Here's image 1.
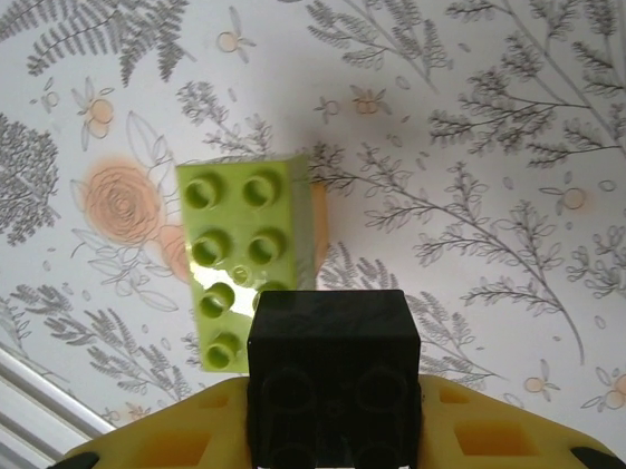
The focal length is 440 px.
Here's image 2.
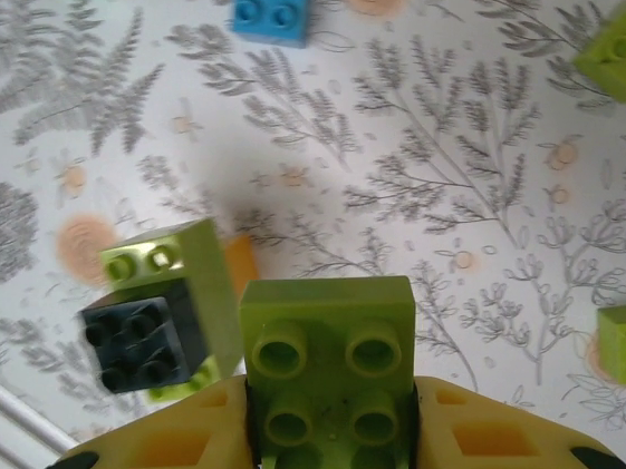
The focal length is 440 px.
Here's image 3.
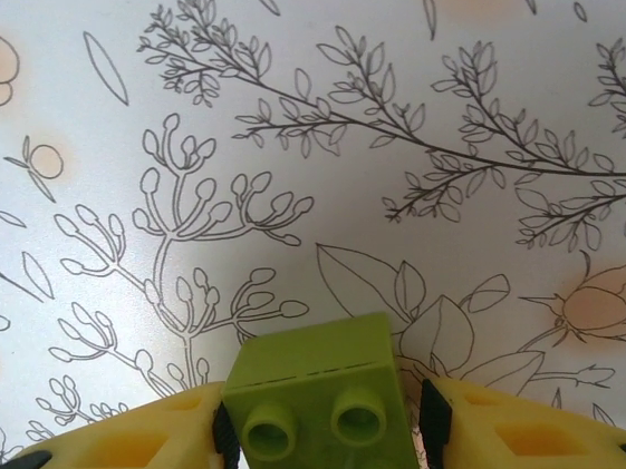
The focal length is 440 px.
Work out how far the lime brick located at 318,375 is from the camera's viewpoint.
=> Somewhere near 7.6 cm.
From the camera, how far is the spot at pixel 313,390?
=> 7.6 cm from the camera.
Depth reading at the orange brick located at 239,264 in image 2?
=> Its depth is about 21.4 cm.
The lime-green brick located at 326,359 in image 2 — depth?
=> The depth is 8.3 cm.
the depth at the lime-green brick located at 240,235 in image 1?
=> Around 12.2 cm.
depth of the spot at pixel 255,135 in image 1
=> That's 19.2 cm.
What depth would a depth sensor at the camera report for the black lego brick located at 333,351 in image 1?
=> It's 7.9 cm away.
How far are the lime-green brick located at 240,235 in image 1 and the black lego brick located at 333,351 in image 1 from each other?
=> My estimate is 5.3 cm.
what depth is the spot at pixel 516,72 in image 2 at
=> I'd estimate 19.7 cm.
